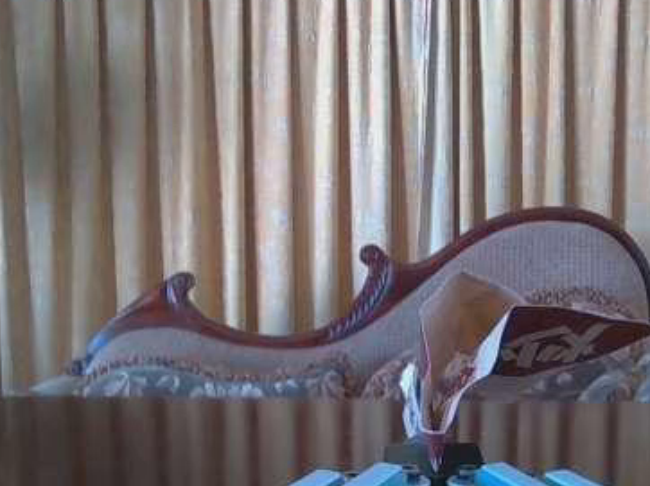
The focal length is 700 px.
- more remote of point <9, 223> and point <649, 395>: point <9, 223>
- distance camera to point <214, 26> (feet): 8.7
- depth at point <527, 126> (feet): 8.3
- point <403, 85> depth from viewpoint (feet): 8.3
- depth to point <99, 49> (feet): 8.8
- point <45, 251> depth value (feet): 9.0
